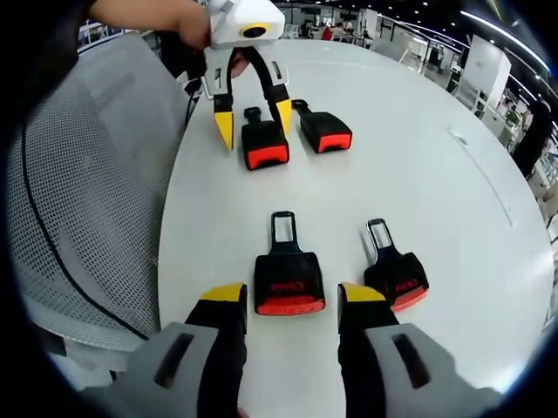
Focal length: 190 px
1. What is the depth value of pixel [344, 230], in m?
Pixel [344, 230] sits about 0.170 m away.
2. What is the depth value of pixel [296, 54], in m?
Pixel [296, 54] sits about 0.529 m away.
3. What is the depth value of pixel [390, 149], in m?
Pixel [390, 149] sits about 0.247 m away.
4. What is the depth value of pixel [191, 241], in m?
Pixel [191, 241] sits about 0.161 m away.
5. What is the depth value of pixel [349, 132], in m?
Pixel [349, 132] sits about 0.210 m away.
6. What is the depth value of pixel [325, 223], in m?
Pixel [325, 223] sits about 0.174 m away.
